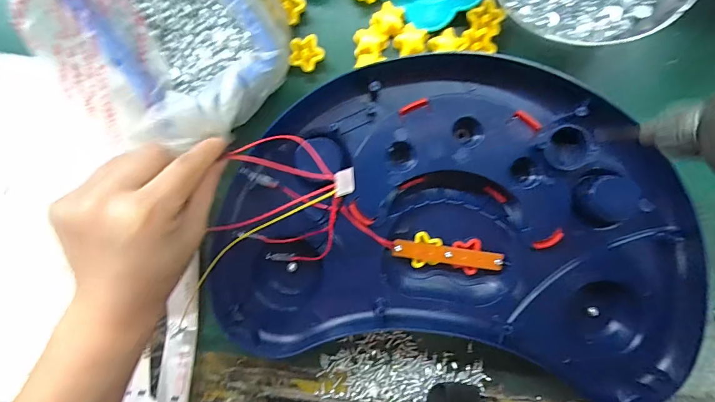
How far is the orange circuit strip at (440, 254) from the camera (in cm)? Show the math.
Edge pixels: (391, 248), (502, 264)
Physical size ≈ 8.4 cm
Size in pixels = √((502 − 391)² + (264 − 248)²) = 112 px
Focal length ≈ 370 px
Distance from the camera = focal length × physical size / size in pixels = 370 × 8.4 / 112 = 27.8 cm
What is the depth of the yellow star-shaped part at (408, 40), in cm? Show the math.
Edge pixels: (392, 40), (427, 40)
Physical size ≈ 2.7 cm
Size in pixels = 427 − 392 = 35 px
Distance from the camera = focal length × physical size / size in pixels = 370 × 2.7 / 35 = 28.5 cm
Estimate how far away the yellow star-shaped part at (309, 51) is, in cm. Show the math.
Edge pixels: (308, 35), (307, 73)
Physical size ≈ 3.0 cm
Size in pixels = √((308 − 307)² + (73 − 35)²) = 38 px
Distance from the camera = focal length × physical size / size in pixels = 370 × 3.0 / 38 = 29.2 cm
